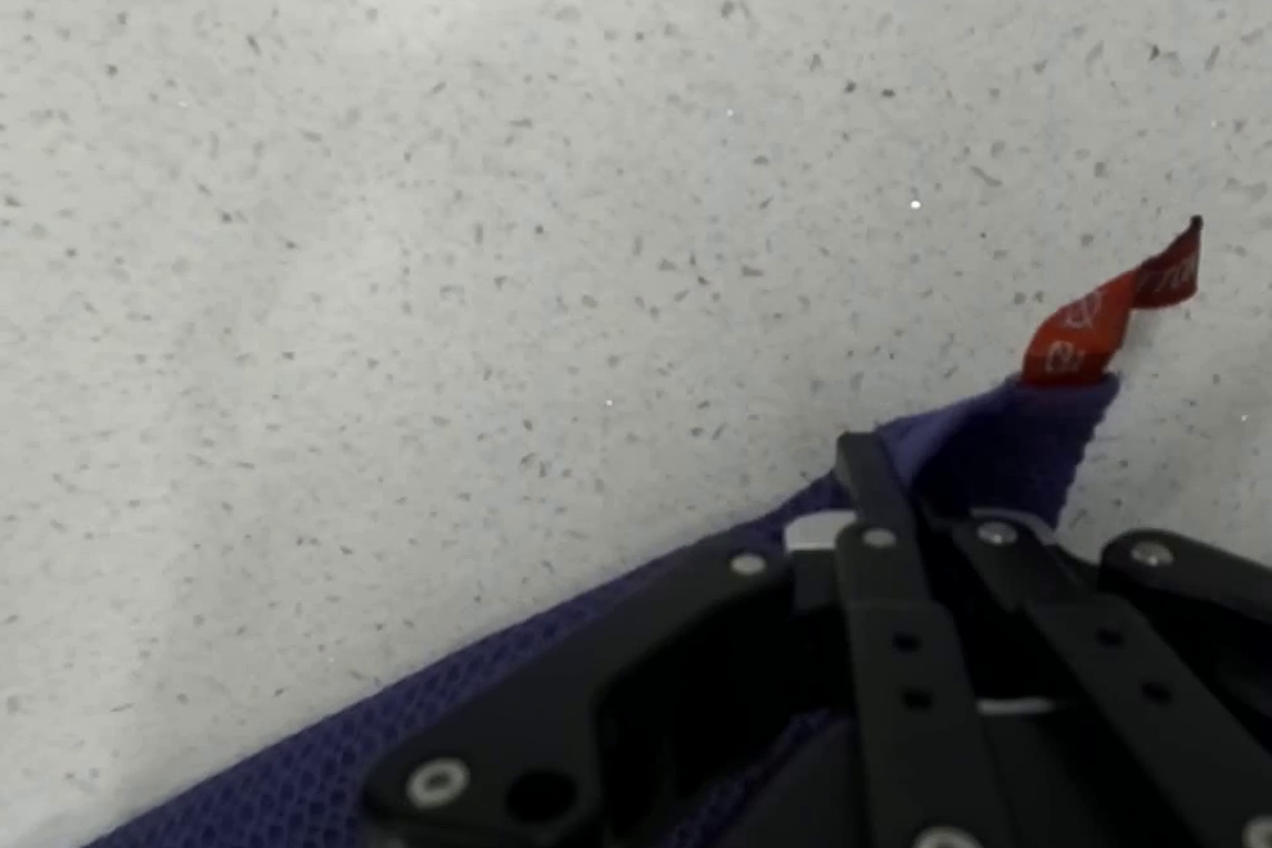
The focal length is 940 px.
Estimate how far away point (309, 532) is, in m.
0.196
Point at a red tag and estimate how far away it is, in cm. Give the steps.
Location: (1074, 344)
Endpoints: (1032, 385), (1199, 238)
Span in the image = √((1199 − 1032)² + (385 − 238)²) = 222 px
Physical span ≈ 4.0 cm
Depth = focal length × physical span / span in the image = 940 × 4.0 / 222 = 16.9 cm
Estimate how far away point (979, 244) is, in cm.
17.4
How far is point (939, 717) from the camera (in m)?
0.084
